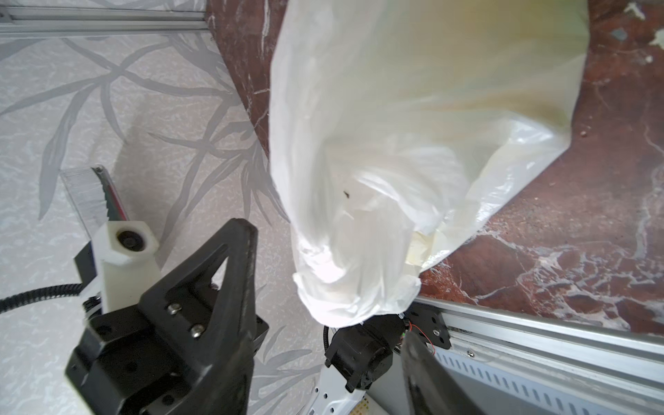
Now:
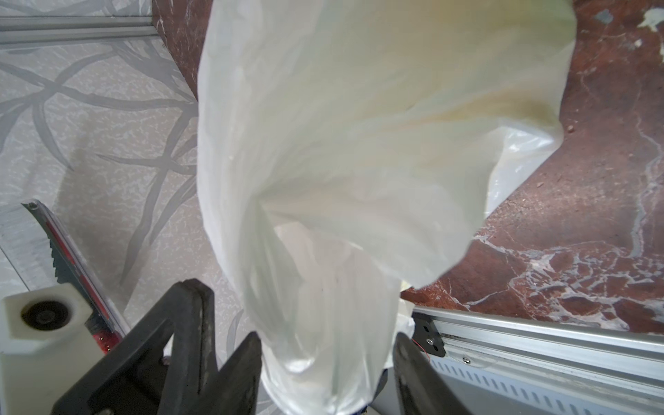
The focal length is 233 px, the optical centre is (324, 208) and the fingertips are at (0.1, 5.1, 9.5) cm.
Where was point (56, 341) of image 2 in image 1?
[137, 260]
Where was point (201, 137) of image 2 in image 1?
[279, 105]
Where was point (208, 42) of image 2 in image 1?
[288, 38]
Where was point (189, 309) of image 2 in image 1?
[241, 237]
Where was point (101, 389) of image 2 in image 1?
[173, 289]
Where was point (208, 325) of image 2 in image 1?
[252, 253]
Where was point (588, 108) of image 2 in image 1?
[600, 116]
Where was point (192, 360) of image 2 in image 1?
[240, 275]
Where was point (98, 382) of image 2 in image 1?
[172, 283]
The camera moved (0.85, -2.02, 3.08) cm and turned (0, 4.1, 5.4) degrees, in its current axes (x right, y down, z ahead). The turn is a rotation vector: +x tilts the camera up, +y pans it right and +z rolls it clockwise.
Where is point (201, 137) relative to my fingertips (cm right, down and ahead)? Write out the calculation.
Match in image 1: (279, 105)
Lens distortion: small
Without the rotation = (279, 105) rotated by (0, -4.1, -5.4) degrees = (252, 109)
Shift in x = 252 − 201 = 51 px
Pixels from centre = 252 − 324 = -72 px
Depth = (focal length × move right − pixels from centre × move ahead) ÷ shift = (233 × 0.85 − (-72) × 3.08) ÷ 51 = (198.05 − (-221.76)) ÷ 51 = 419.81 ÷ 51 = 8.2 cm
Right of the camera ≈ -4.3 cm
Down from the camera ≈ -2.3 cm
Offset = (right, down, depth) − fingertips = (-4.3, -2.3, 8.2) − (0.1, 5.1, 9.5) = (-4.4, -7.4, -1.3) cm
Would closing now pinch that exact spot? no
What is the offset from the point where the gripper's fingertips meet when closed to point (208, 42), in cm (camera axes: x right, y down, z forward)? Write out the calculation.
Match in image 1: (288, 38)
Lens distortion: small
Without the rotation = (288, 38) rotated by (0, -4.1, -5.4) degrees = (255, 40)
Shift in x = 255 − 208 = 47 px
Pixels from centre = 255 − 324 = -69 px
Depth = (focal length × move right − pixels from centre × move ahead) ÷ shift = (233 × 0.85 − (-69) × 3.08) ÷ 47 = (198.05 − (-212.52)) ÷ 47 = 410.57 ÷ 47 = 8.7 cm
Right of the camera ≈ -4.4 cm
Down from the camera ≈ -5.8 cm
Offset = (right, down, depth) − fingertips = (-4.4, -5.8, 8.7) − (0.1, 5.1, 9.5) = (-4.5, -10.9, -0.8) cm
Would closing now pinch that exact spot? no
